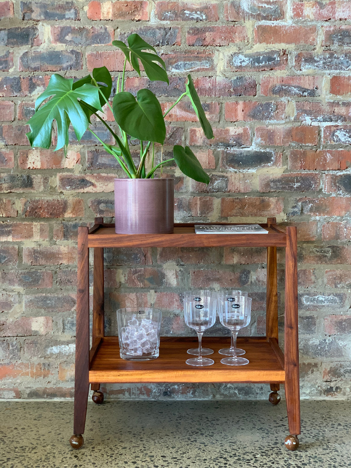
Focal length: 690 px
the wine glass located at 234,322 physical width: 0.1 meters
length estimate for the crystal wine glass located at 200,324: 0.2 meters
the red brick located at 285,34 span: 0.2 meters
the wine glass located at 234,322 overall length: 0.2 meters
